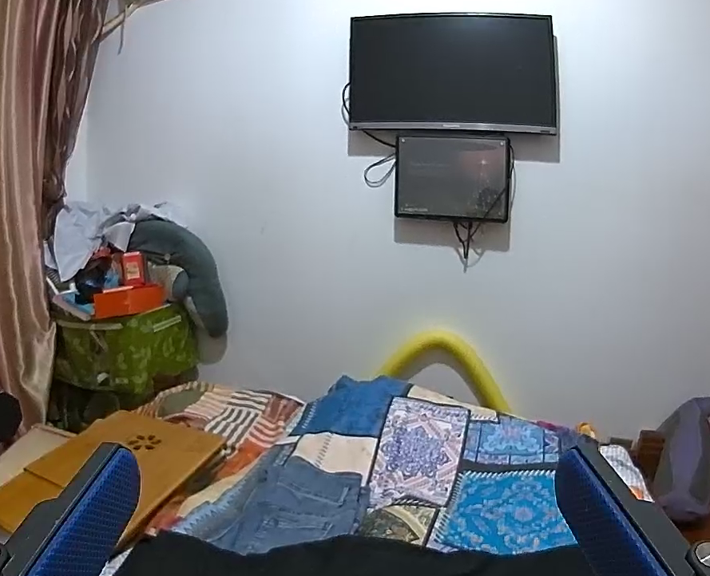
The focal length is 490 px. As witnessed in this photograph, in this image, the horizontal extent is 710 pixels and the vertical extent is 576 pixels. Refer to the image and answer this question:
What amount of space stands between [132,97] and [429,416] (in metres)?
1.95

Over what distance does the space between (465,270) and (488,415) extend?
82.4cm

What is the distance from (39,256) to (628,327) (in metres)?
2.31

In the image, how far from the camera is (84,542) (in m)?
0.08

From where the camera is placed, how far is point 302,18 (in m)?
1.75

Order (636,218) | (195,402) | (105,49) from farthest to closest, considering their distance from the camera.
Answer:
(105,49)
(636,218)
(195,402)

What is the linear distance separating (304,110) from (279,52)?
0.28 meters

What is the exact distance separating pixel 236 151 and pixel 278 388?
997 millimetres

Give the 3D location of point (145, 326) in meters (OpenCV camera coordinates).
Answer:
(-0.773, 0.137, 1.706)

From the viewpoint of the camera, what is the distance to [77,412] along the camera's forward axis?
1869 millimetres

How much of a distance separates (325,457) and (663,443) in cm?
85.5

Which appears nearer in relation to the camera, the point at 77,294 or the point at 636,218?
the point at 636,218

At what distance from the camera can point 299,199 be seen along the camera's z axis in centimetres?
187.4

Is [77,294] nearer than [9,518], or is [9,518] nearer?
[9,518]

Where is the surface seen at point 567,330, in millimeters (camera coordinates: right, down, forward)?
(773, 148, 1674)

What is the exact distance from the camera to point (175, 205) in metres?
2.02

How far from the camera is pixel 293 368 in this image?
199.0 cm

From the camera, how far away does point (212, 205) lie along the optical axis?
1.98 m

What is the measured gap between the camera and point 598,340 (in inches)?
64.78

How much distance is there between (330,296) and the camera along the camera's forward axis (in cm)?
190.1

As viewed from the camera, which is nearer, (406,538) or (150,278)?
(406,538)

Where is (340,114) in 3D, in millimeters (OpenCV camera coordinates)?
(-53, -654, 1777)

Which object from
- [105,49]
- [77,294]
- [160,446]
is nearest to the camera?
[160,446]
